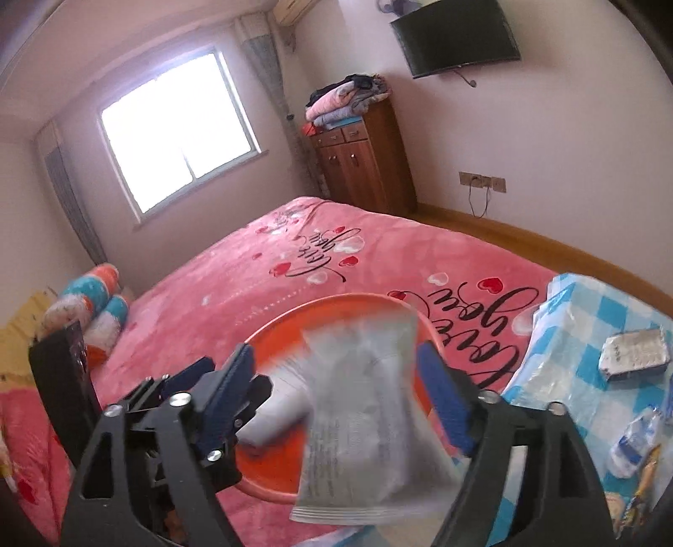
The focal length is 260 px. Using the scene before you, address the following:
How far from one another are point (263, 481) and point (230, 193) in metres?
2.60

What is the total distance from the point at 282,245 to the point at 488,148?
1268 millimetres

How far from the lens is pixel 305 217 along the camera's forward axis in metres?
1.27

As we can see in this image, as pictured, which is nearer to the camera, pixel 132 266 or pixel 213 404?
pixel 213 404

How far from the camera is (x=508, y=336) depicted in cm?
39.7

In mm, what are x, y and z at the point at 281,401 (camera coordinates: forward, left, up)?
(218, 53, -114)

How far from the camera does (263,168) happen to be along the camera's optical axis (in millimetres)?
2390

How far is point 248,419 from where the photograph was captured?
0.13m

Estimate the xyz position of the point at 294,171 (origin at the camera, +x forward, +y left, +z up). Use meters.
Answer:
(2.549, 0.464, 1.129)

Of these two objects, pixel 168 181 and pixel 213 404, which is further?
pixel 168 181

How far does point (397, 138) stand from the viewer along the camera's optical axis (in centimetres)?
171.4

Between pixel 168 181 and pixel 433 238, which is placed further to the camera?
pixel 168 181

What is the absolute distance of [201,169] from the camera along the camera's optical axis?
218.0 cm

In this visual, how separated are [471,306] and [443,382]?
0.47 m

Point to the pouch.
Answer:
(361,421)

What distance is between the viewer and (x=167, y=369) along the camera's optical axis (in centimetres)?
65.4

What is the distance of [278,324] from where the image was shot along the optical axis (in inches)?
11.23

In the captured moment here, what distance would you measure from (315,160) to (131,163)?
193.0 cm
